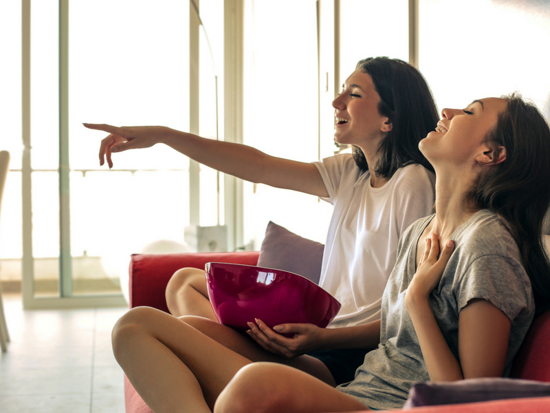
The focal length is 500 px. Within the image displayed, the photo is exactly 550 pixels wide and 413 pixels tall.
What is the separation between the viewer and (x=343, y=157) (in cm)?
148

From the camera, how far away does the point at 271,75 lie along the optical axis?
290cm

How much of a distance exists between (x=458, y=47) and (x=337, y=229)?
543mm

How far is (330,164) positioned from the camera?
4.74 ft

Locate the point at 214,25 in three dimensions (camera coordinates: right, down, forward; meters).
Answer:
(-0.48, -1.42, 3.89)

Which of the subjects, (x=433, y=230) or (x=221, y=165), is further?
(x=221, y=165)

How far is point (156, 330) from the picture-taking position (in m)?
0.95

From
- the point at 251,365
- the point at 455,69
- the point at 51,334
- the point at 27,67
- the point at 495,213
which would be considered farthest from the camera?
the point at 27,67

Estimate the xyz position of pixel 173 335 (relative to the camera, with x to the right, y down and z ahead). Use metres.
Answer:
(-0.19, 0.25, 0.94)

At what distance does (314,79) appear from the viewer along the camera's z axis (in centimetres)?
230

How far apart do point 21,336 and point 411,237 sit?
8.25ft

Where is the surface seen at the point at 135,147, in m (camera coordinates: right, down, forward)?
(-0.37, -0.16, 1.33)

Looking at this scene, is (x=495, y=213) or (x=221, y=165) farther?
(x=221, y=165)

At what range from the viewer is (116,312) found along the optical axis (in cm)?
341

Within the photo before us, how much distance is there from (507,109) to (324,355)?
63 cm

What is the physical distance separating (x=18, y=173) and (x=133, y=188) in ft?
3.82

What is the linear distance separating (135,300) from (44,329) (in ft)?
5.38

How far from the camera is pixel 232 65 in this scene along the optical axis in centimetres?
397

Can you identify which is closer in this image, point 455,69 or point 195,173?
point 455,69

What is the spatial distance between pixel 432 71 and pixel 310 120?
1020mm

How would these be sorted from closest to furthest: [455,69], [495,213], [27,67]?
[495,213] → [455,69] → [27,67]

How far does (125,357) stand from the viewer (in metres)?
0.93

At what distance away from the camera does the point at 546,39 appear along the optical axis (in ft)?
2.92
